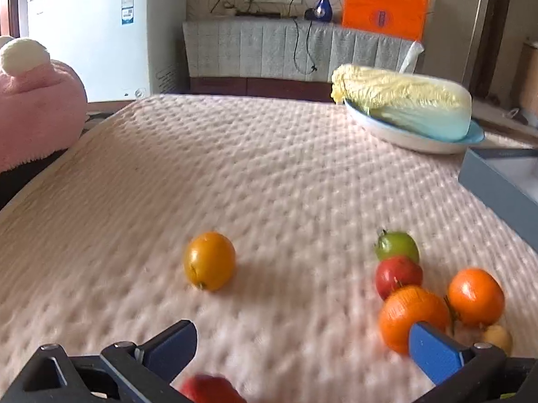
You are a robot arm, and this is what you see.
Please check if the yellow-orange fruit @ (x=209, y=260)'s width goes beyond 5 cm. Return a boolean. false
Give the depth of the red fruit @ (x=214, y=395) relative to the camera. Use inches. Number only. 5.0
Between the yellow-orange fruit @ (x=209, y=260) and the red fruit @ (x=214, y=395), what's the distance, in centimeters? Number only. 8.5
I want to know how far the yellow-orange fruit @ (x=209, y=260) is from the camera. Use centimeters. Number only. 19.2
